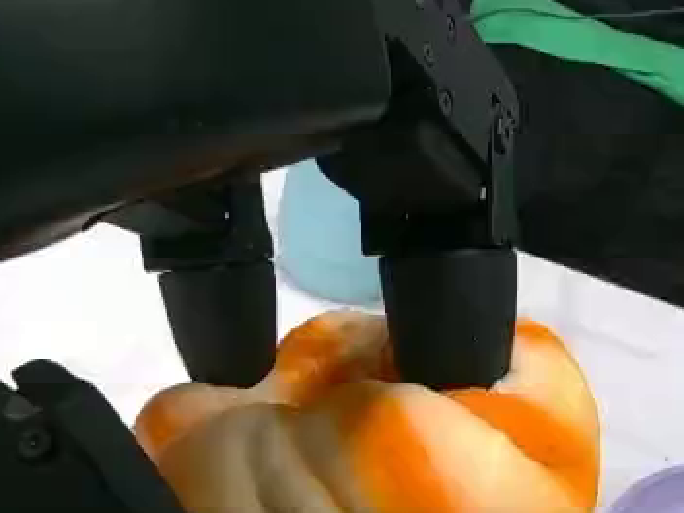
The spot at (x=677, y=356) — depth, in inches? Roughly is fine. 17 in
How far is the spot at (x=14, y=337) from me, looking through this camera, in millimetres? 312 mm
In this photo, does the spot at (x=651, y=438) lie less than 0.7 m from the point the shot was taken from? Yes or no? yes
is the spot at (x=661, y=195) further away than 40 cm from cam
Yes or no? yes
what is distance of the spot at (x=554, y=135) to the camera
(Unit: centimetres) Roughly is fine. 69 cm
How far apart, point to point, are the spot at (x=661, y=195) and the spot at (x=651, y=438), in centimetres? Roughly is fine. 37 cm
